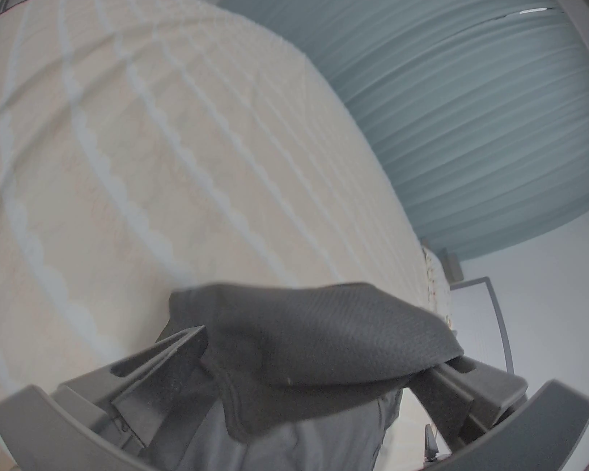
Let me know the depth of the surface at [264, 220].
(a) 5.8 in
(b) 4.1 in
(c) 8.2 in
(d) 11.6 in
(c) 8.2 in
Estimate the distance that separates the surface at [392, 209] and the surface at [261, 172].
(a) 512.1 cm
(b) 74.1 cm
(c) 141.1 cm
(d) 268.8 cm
(b) 74.1 cm
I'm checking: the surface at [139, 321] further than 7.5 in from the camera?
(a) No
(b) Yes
(a) No
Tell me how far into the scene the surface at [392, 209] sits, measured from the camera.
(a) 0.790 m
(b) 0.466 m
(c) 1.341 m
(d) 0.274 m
(a) 0.790 m
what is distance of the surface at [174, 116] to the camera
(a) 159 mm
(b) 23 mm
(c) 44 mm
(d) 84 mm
(a) 159 mm
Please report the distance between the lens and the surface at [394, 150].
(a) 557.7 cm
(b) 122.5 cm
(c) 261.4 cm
(b) 122.5 cm
